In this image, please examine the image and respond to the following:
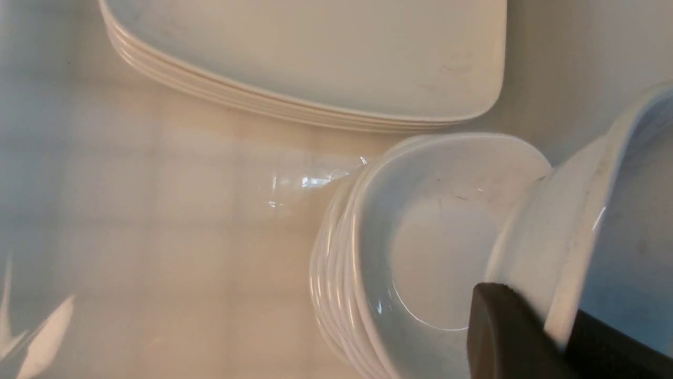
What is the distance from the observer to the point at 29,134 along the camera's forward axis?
0.809 feet

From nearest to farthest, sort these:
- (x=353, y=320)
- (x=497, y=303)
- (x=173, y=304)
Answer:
(x=497, y=303)
(x=353, y=320)
(x=173, y=304)

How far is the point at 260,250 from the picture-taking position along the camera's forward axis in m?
0.27

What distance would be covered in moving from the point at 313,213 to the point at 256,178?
0.131 feet

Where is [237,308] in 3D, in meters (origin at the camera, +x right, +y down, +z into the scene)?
(-0.056, 0.063, 0.264)

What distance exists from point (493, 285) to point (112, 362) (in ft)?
0.68

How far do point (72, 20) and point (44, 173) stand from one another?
0.09 m

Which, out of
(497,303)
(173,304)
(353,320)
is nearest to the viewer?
(497,303)

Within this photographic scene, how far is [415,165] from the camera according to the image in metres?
0.22

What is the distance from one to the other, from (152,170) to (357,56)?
131 mm

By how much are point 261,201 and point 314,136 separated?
53mm

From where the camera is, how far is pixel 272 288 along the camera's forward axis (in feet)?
0.89

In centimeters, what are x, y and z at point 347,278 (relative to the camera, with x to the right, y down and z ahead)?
(0.4, 3.6, 20.7)

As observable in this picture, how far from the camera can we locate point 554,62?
0.33 meters

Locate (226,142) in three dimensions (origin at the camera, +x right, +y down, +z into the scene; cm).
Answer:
(-6.5, -3.1, 27.8)

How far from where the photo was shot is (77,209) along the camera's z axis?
0.25 meters

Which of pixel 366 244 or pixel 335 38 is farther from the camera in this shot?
pixel 335 38

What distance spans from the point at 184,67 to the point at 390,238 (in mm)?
126

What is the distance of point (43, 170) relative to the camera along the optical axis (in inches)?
9.63

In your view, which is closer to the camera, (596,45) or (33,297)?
(33,297)

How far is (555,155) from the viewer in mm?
317

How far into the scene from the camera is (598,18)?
297mm
